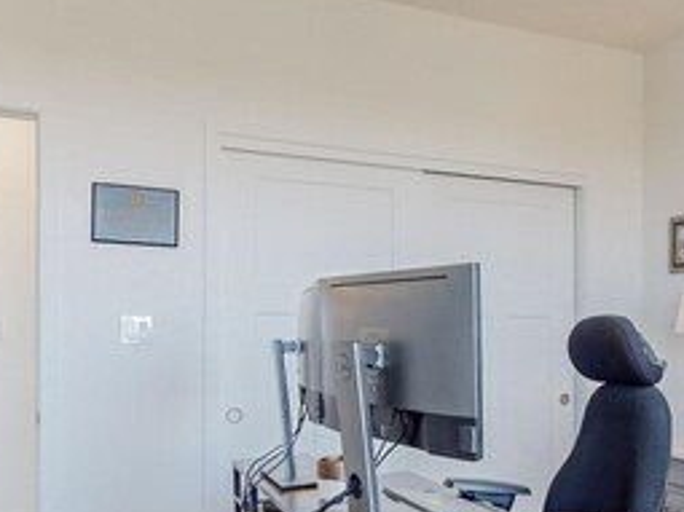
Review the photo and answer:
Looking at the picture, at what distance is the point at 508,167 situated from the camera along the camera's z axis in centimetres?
374

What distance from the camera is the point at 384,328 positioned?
1.54m

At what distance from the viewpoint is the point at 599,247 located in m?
3.84

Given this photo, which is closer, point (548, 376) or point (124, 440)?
point (124, 440)

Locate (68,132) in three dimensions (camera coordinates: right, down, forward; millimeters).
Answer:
(-982, -441, 3118)

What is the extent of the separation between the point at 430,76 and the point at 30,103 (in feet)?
5.44

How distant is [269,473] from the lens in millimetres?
2190

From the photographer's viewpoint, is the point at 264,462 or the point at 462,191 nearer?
the point at 264,462

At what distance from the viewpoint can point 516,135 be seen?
3766 mm

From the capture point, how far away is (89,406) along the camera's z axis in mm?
3043

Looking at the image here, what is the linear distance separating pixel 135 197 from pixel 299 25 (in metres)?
1.02

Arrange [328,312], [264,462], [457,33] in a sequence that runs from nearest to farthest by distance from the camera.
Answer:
[328,312]
[264,462]
[457,33]

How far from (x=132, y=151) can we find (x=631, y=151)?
2.47m

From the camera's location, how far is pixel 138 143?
126 inches

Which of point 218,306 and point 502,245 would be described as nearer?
point 218,306

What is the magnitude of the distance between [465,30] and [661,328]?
70.5 inches

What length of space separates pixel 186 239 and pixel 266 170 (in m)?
0.47

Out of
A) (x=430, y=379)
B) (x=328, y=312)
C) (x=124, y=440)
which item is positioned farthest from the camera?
(x=124, y=440)

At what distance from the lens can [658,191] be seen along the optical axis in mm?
3815

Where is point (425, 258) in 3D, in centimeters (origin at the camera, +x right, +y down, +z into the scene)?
(41, 2, 360)

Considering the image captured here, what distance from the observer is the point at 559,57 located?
12.7 feet

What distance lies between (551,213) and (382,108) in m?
1.05

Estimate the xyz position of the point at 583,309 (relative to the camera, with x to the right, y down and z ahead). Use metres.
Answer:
(1.27, 0.28, 3.81)
